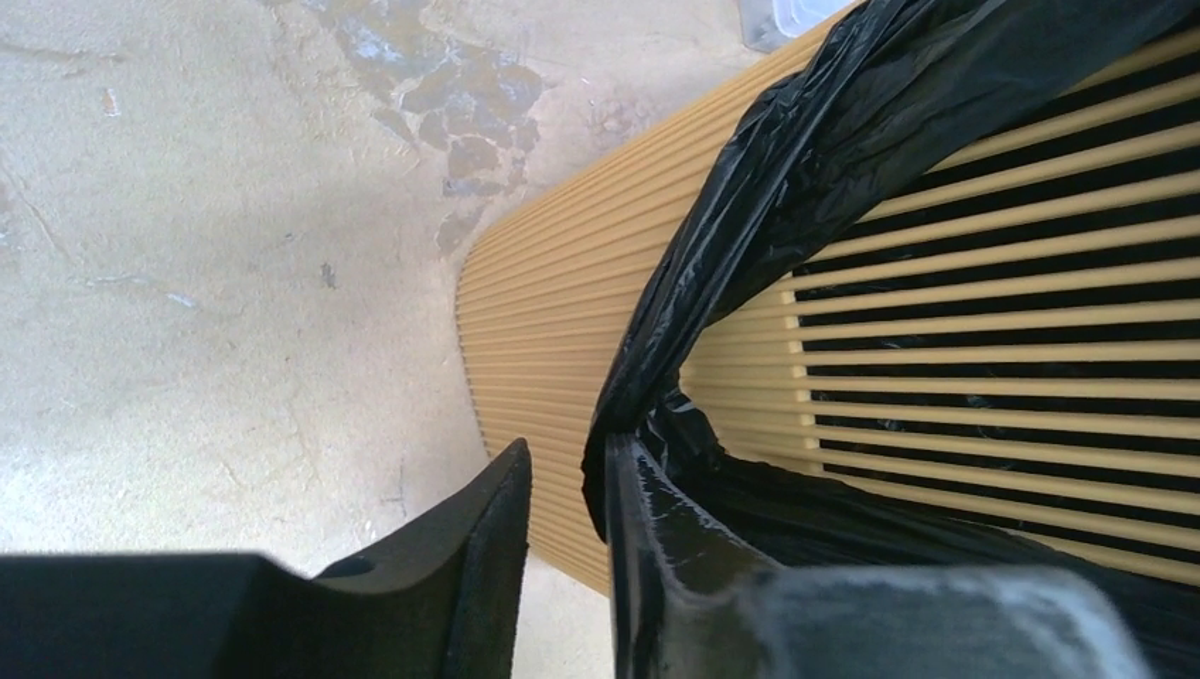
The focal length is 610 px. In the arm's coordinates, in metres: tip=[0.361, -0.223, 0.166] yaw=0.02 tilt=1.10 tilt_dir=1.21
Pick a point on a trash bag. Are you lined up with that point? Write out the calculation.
Trash bag: at (931, 71)
Going straight down, the gripper lands at: (387, 435)
Gap right in the picture ≈ 0.026 m
Gap up in the picture ≈ 0.069 m
Picture right, in the arm's axes = (cos(yaw), sin(yaw)) = (cos(0.02), sin(0.02)) = (1.000, 0.020)
Picture up, in the arm's axes = (-sin(yaw), cos(yaw)) = (-0.020, 1.000)
Move = gap right * picture right + gap up * picture up = 0.026 * (1.000, 0.020) + 0.069 * (-0.020, 1.000) = (0.025, 0.070) m
Target = tip + move = (0.361, -0.223) + (0.025, 0.070) = (0.386, -0.153) m
Length of the move = sqrt(0.025^2 + 0.070^2) = 0.074 m
Lined up (within 0.02 m)? 0.074 >= 0.02, so no
